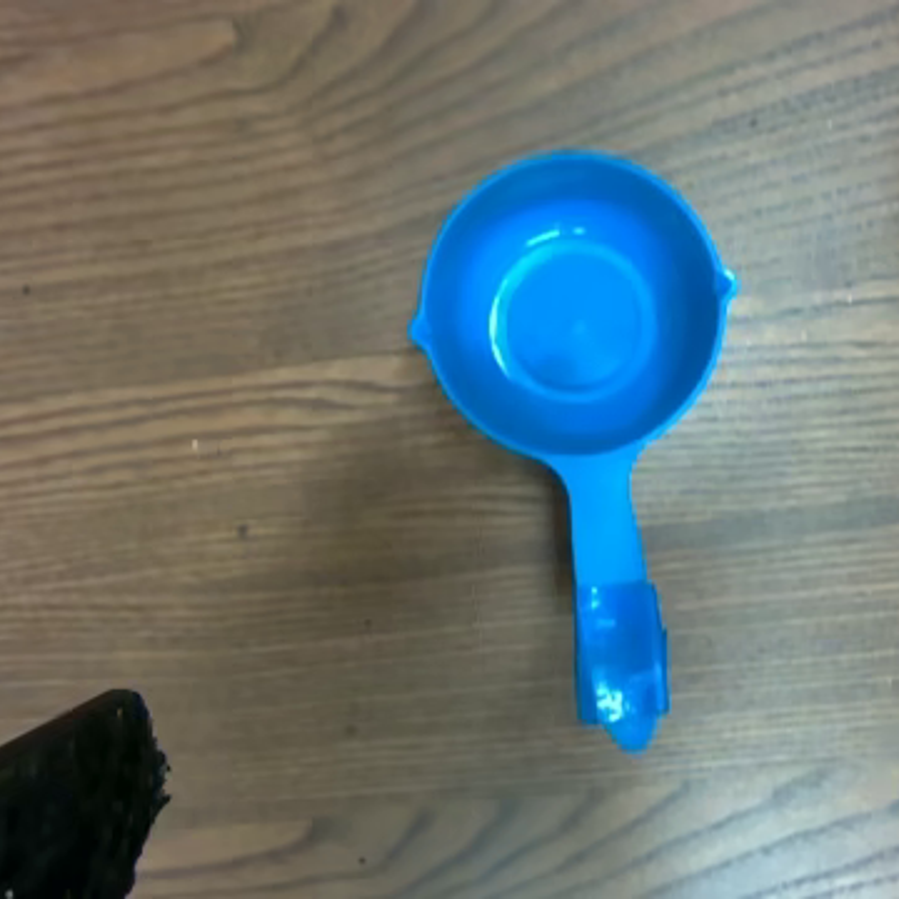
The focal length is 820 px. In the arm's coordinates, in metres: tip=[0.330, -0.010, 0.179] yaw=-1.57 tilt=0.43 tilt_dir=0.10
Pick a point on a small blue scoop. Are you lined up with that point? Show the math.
Small blue scoop: pixel (573, 315)
Spot straight below the gripper: (574, 557)
Offset right in the image ~ -0.002 m
Offset up in the image ~ 0.075 m
Image right, in the arm's axes = (cos(yaw), sin(yaw)) = (cos(-1.57), sin(-1.57)) = (0.001, -1.000)
Image up, in the arm's axes = (-sin(yaw), cos(yaw)) = (1.000, 0.001)
Move = offset right * image right + offset up * image up = -0.002 * (0.001, -1.000) + 0.075 * (1.000, 0.001) = (0.075, 0.002) m
New position = tip + move = (0.330, -0.010) + (0.075, 0.002) = (0.405, -0.008) m
Distance to move = sqrt(0.075**2 + 0.002**2) = 0.075 m
Lined up (within 0.02 m)? 0.075 >= 0.02, so no
